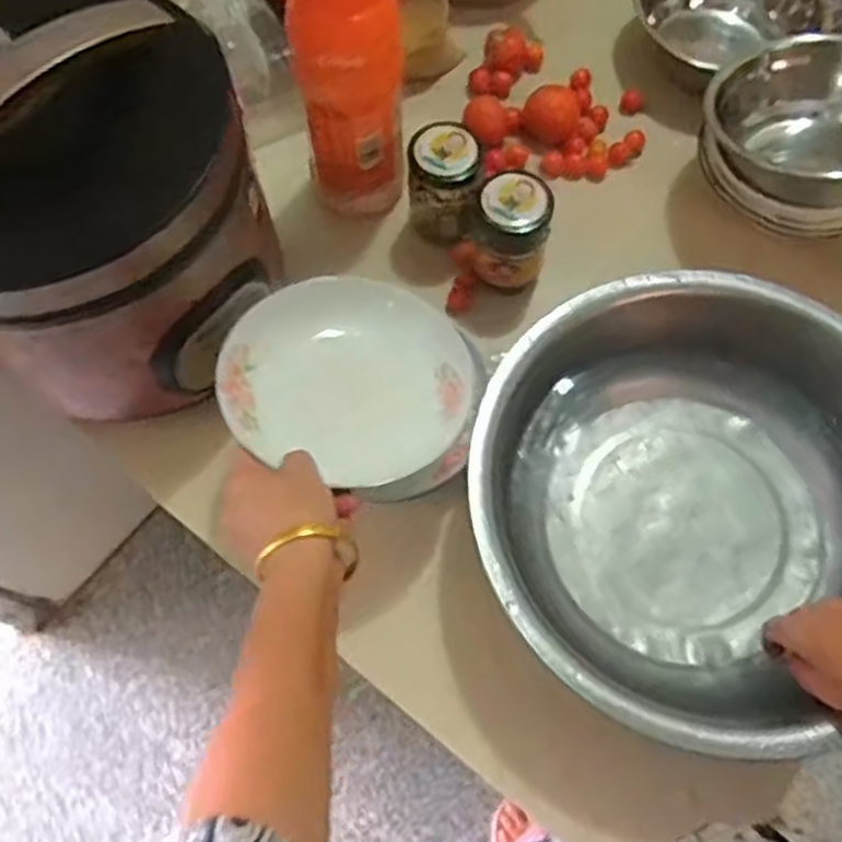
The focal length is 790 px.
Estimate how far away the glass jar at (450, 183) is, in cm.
69.2
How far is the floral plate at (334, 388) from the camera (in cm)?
55.5
